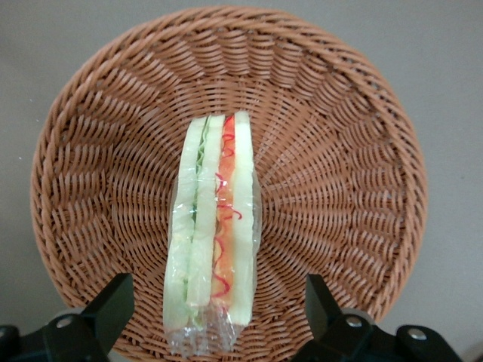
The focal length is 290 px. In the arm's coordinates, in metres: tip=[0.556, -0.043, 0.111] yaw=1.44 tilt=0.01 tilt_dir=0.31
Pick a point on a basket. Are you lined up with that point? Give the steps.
Basket: pixel (339, 158)
Going straight down, the gripper lands at: (221, 278)
Gap right in the picture ≈ 0.096 m
Gap up in the picture ≈ 0.058 m
Picture right, in the arm's axes = (cos(yaw), sin(yaw)) = (cos(1.44), sin(1.44)) = (0.130, 0.991)
Picture up, in the arm's axes = (-sin(yaw), cos(yaw)) = (-0.991, 0.130)
Move = gap right × picture right + gap up × picture up = 0.096 × (0.130, 0.991) + 0.058 × (-0.991, 0.130) = (-0.045, 0.103) m
Goal = tip + move = (0.556, -0.043) + (-0.045, 0.103) = (0.511, 0.060) m
Distance to move = √((-0.045)² + 0.103²) = 0.112 m
Lined up (within 0.02 m)? 0.112 ≥ 0.02, so no
